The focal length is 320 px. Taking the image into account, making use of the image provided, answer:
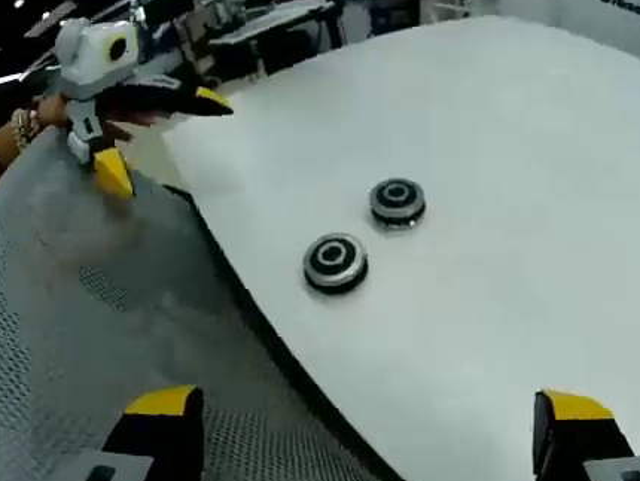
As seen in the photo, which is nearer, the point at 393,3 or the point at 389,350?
the point at 389,350

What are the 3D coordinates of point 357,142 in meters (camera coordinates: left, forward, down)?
(-0.040, 0.339, -0.110)

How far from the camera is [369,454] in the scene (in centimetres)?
14.2

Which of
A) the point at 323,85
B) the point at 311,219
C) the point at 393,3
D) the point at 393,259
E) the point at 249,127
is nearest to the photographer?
the point at 393,259

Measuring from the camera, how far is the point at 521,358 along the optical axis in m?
0.150

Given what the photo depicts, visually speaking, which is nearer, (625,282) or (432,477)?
(432,477)

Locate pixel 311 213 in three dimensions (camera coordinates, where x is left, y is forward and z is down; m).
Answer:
(0.007, 0.273, -0.023)

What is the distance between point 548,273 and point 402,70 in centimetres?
44.8

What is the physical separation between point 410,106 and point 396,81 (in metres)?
0.106

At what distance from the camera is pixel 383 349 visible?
17.9 centimetres

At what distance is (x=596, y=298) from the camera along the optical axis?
0.155m

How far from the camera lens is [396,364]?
0.171 m

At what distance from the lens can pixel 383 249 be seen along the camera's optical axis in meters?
0.229

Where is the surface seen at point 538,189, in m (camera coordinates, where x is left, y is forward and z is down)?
(-0.196, 0.234, -0.047)

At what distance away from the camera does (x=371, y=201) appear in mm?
240

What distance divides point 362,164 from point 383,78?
262 millimetres

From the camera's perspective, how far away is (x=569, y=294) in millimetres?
165

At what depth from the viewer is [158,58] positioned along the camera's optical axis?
2612mm

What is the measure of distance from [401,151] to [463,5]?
2.167 metres

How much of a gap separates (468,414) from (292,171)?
0.271 meters

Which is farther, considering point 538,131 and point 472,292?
point 538,131

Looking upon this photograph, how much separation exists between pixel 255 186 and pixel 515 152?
0.277 meters

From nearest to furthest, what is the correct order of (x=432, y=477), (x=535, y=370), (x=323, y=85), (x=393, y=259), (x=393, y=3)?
(x=432, y=477)
(x=535, y=370)
(x=393, y=259)
(x=323, y=85)
(x=393, y=3)
